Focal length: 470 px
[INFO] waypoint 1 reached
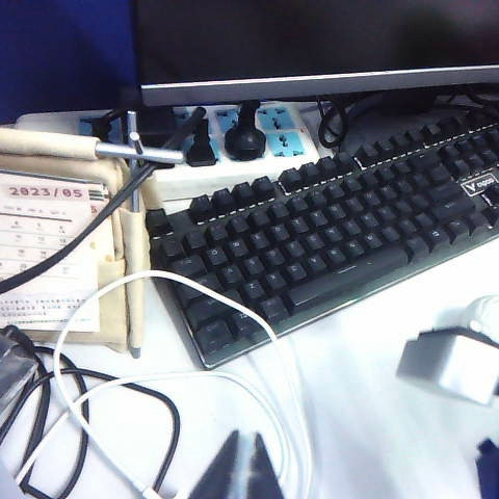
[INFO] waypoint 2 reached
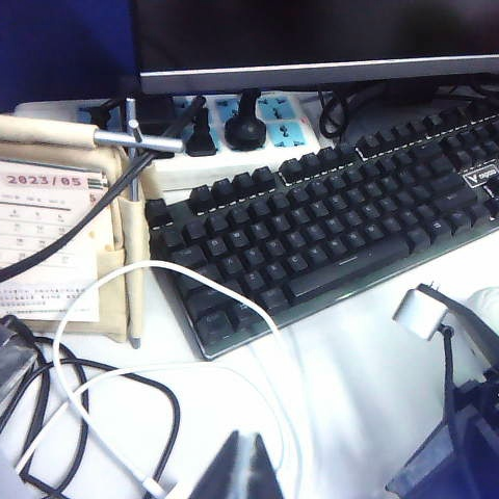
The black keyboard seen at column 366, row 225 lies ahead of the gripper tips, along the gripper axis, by 11.9 inches.
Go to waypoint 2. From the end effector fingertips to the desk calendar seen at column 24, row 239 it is 10.0 inches.
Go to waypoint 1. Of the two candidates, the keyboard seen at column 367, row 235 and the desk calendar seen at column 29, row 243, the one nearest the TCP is the desk calendar.
